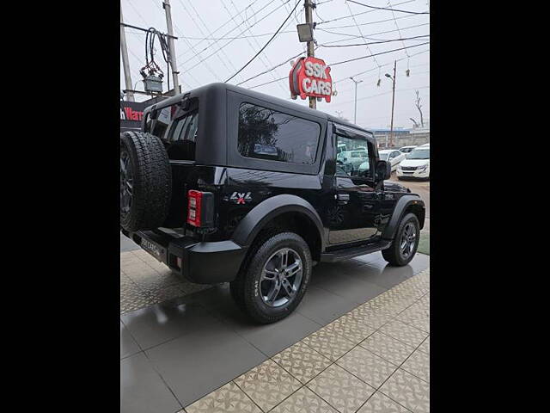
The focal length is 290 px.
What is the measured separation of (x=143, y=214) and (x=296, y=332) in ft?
5.04

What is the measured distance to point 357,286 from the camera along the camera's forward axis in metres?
3.37

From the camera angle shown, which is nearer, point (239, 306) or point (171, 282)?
point (239, 306)

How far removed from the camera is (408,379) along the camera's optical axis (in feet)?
6.21

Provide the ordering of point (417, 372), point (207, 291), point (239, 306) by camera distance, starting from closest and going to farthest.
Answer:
point (417, 372) < point (239, 306) < point (207, 291)

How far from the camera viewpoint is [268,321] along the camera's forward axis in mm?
2436

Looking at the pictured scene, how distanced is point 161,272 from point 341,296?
217 centimetres

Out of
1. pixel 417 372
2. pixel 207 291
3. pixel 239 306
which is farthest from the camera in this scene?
pixel 207 291

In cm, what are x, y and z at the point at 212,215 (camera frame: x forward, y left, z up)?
(202, 44, -6)

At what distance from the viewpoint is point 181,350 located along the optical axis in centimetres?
212

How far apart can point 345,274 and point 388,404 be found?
209cm

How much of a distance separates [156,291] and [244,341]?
4.26 ft

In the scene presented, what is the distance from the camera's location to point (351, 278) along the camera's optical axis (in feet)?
11.8

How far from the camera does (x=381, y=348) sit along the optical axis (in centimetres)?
221

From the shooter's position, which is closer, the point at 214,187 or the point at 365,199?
the point at 214,187

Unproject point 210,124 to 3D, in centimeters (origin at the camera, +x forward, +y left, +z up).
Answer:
(205, 46, 59)

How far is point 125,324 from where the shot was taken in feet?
7.92

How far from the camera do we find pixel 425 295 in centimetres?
315

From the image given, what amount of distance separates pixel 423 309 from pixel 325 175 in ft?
5.40

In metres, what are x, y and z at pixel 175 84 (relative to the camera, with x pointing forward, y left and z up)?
(9.86, 3.41, 4.18)

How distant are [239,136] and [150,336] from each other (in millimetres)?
1717

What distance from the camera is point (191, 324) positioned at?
245 centimetres
